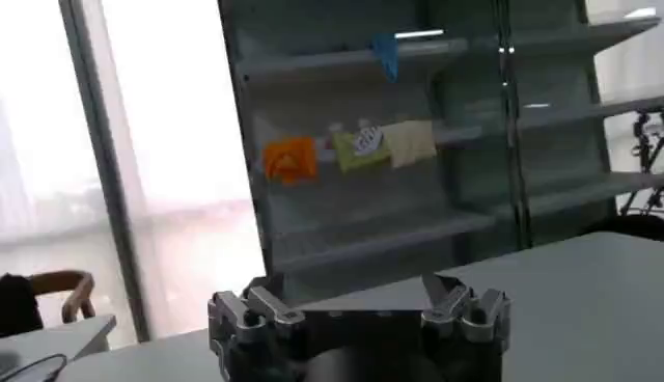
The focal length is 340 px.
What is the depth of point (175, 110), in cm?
165.5
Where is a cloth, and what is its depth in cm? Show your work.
Location: (407, 135)
Edges: (404, 121), (417, 161)
Size in the image = sqrt((417 - 404)^2 + (161 - 121)^2) = 42 px
True size: about 15.6 cm
Distance = focal length * true size / size in the image = 340 * 15.6 / 42 = 126.3 cm
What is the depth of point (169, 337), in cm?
64.2
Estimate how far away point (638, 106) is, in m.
1.507
